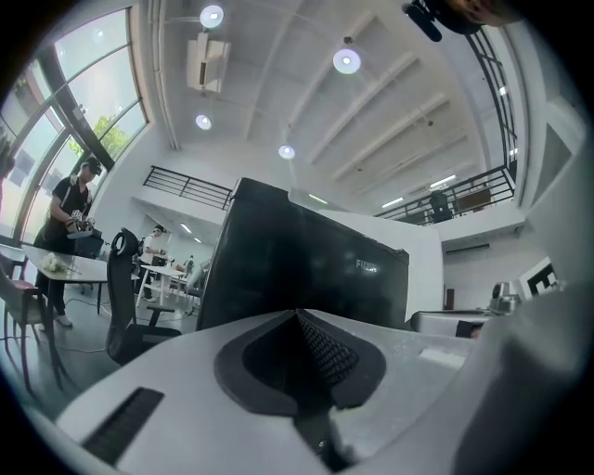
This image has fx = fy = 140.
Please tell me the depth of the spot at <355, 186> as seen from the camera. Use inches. 261.8 inches
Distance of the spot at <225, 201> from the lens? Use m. 4.428 meters
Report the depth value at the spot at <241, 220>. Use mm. 143 millimeters
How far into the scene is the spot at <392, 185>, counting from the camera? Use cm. 582.4 centimeters
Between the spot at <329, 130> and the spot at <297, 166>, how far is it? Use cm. 211.0 centimeters
